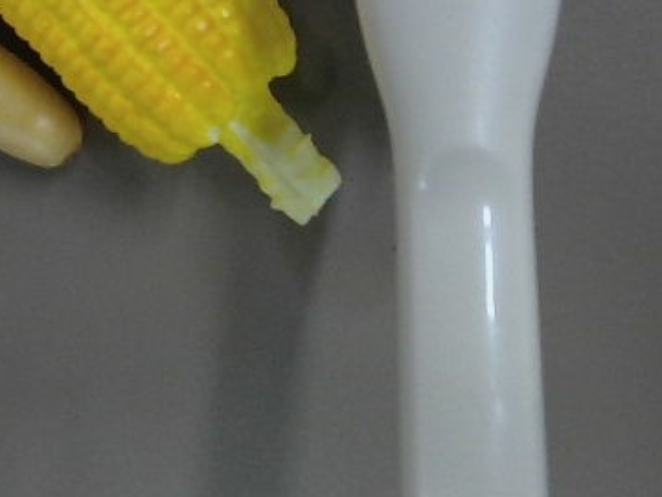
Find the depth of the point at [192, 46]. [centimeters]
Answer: 19.2 centimeters
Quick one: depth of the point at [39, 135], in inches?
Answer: 8.5 inches
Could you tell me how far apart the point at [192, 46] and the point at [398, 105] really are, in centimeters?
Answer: 8.0 centimeters
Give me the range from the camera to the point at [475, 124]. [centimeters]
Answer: 12.3 centimeters
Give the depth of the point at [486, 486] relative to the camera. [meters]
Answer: 0.124 meters
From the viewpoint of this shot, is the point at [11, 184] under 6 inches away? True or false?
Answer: false
